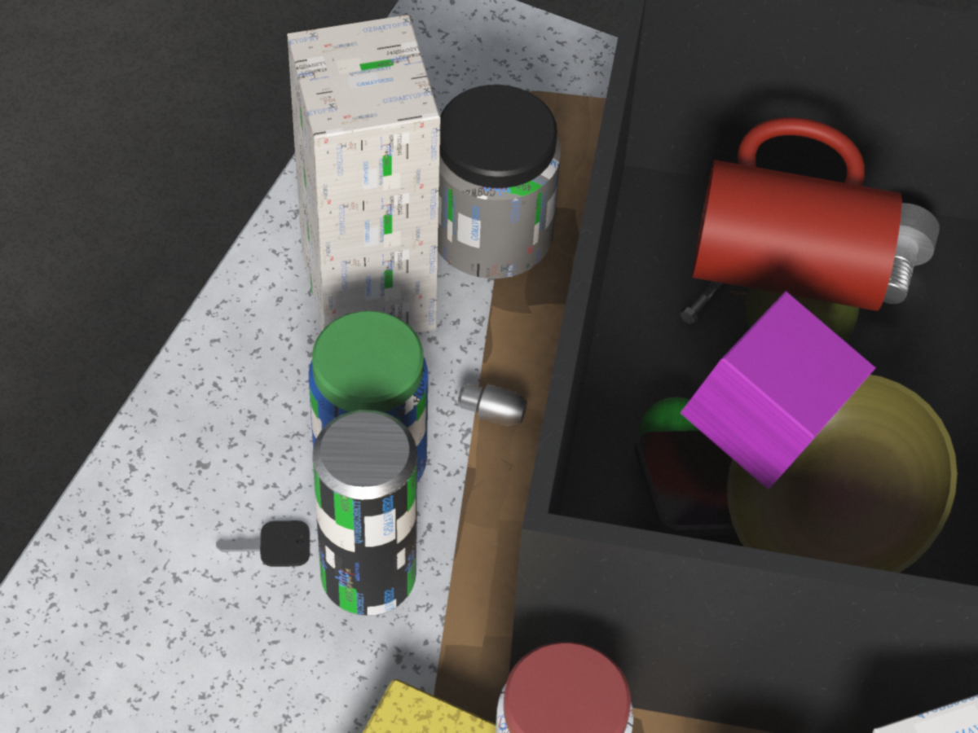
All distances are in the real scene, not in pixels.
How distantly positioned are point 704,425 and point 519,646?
150 mm

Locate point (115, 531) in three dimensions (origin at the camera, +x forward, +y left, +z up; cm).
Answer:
(122.9, 21.0, -9.3)

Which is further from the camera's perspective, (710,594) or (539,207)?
(539,207)

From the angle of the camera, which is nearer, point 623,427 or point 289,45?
point 289,45

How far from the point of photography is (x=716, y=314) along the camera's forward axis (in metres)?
1.320

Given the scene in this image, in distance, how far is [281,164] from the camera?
7.360ft

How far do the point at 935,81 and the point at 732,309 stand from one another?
0.590 feet

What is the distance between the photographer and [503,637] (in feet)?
3.928

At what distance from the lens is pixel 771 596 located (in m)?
1.051

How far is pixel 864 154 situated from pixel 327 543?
0.426m

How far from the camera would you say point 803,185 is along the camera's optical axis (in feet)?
3.949

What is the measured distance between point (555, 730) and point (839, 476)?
23.9 cm

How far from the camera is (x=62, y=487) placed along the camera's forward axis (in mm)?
2021

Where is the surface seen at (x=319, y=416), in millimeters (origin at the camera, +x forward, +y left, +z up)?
(1184, 91, -27)

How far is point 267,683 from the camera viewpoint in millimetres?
1179

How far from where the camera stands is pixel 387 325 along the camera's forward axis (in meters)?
1.180

